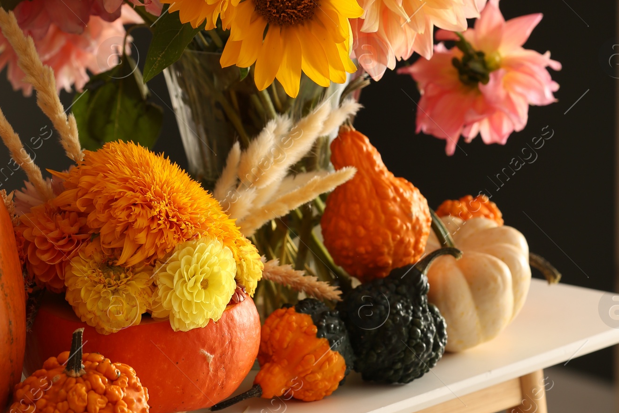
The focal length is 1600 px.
**Question:** Along whichever side is longest, how long is the small orange pumpkin at x=372, y=212, in millimeters? Return JSON.
**Answer:** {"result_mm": 113}

**Question:** the white pumpkin at x=478, y=280 how wide
Report lengths in millimeters. Return JSON.
**Answer:** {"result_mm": 100}

**Question:** Compared to 41 mm, is the small orange pumpkin at x=372, y=212 wider? Return JSON.
**Answer:** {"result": true}

**Question:** Between the white pumpkin at x=478, y=280 and the large orange pumpkin at x=162, y=351, which is nearer the lens? Return JSON.
**Answer:** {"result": "large orange pumpkin"}

**Question:** Quick one: depth of the small orange pumpkin at x=372, y=212, in millimeters? Return JSON.
**Answer:** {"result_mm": 1175}

